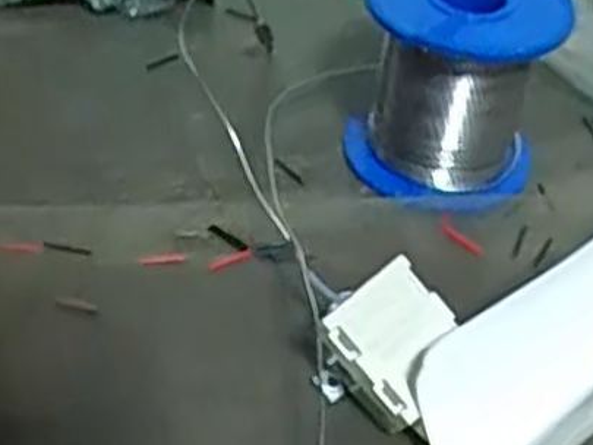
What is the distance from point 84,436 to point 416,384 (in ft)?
0.291

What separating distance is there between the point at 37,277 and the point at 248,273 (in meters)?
0.063

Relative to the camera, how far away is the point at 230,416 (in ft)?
0.891

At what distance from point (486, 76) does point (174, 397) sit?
140mm

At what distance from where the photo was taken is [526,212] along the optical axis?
34.6cm

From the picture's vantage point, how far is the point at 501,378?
0.266 metres

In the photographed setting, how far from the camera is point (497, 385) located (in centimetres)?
26.5

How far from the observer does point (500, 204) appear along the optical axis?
0.348 meters

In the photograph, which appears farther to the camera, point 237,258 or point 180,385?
point 237,258

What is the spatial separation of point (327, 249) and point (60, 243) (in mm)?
83

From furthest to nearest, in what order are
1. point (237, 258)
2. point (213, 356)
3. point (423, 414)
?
point (237, 258) > point (213, 356) > point (423, 414)

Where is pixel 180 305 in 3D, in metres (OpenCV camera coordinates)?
(-0.034, 0.024, 0.297)

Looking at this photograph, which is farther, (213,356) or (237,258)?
(237,258)

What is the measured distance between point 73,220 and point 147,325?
0.046 meters

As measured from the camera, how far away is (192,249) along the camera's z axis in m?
0.314

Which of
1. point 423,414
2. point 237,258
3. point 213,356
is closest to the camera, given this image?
point 423,414

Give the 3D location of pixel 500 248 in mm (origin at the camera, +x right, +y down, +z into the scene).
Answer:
(68, 9, 337)

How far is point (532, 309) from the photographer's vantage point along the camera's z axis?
27.3 cm

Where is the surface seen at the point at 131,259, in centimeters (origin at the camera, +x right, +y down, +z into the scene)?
(-5.0, 1.2, 31.0)

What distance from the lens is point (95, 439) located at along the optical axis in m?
0.263

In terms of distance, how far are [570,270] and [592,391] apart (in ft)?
0.113

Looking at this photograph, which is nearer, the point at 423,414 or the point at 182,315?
the point at 423,414

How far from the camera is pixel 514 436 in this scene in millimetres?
266
